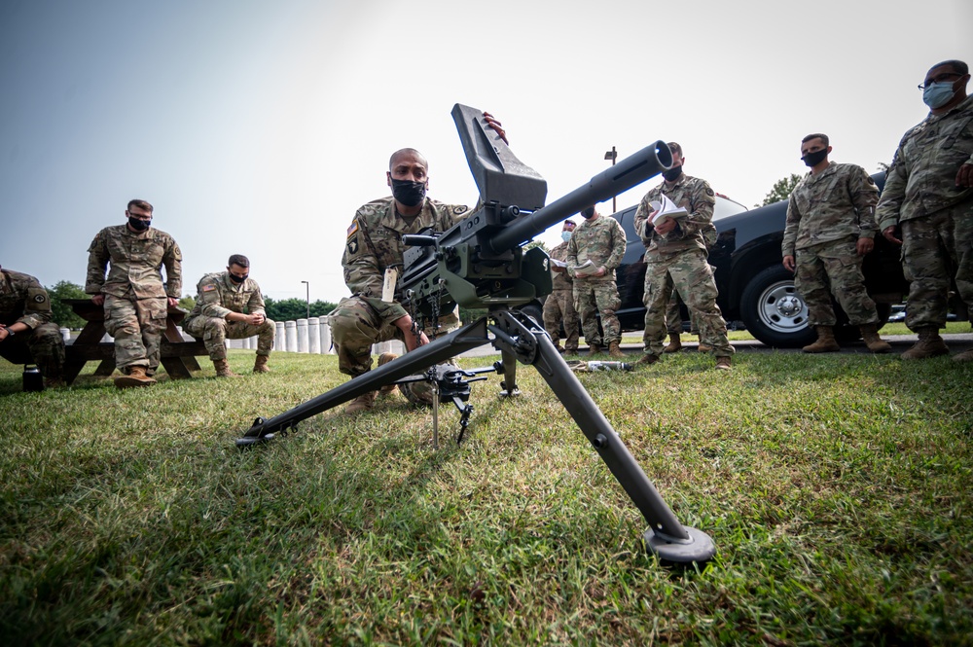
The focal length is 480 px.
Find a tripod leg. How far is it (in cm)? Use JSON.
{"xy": [615, 454], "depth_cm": 74.2}
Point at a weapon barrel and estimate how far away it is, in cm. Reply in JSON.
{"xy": [586, 195], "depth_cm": 83.6}
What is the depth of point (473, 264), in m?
1.002
